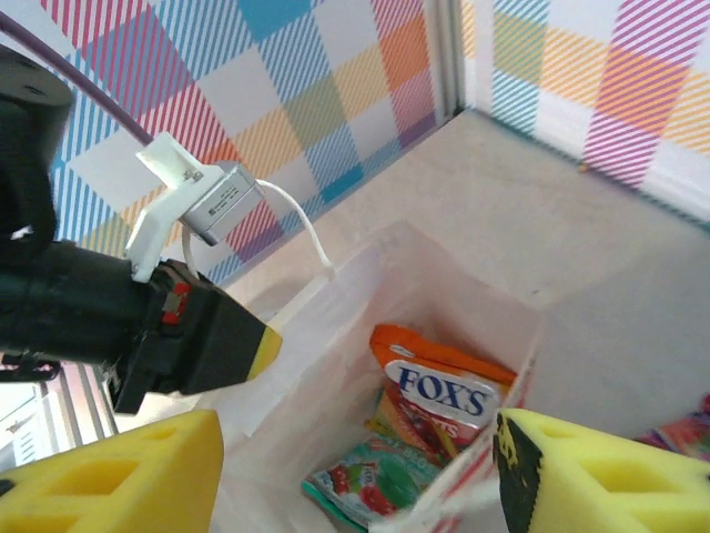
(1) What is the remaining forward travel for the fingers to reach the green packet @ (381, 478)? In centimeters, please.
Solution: 21 cm.
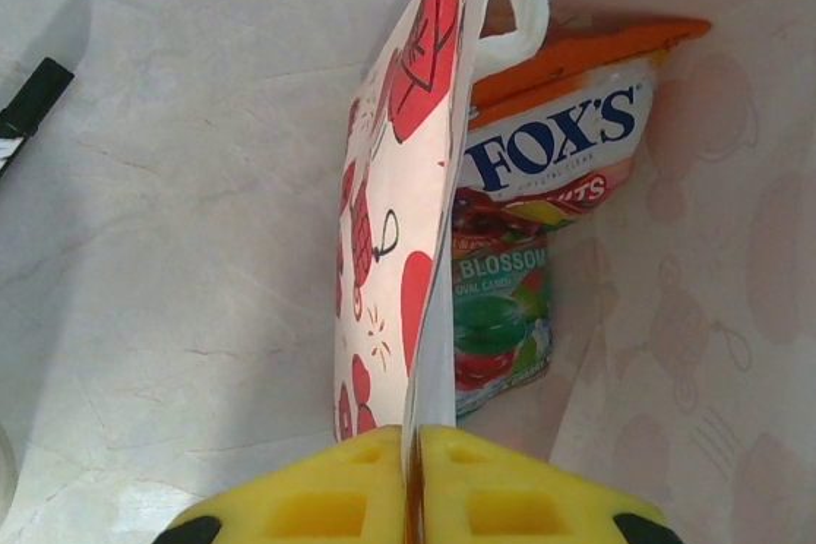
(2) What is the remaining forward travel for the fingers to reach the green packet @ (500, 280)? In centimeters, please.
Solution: 19 cm.
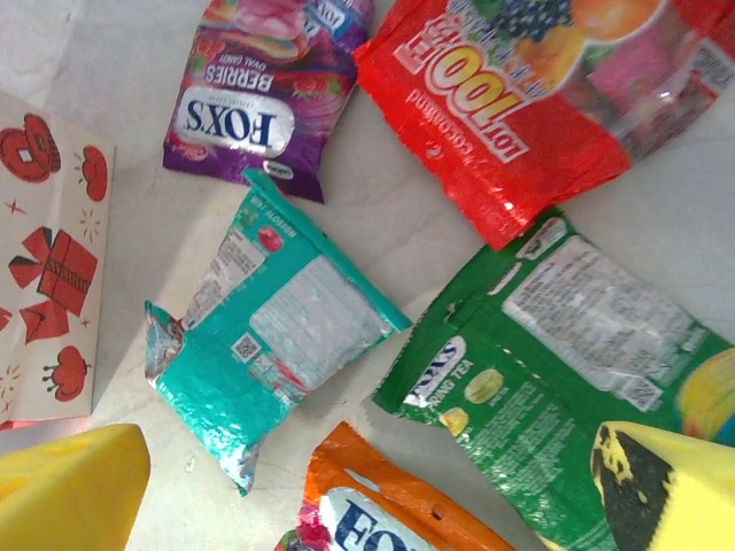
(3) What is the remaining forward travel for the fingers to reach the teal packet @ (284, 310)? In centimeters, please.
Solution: 14 cm.
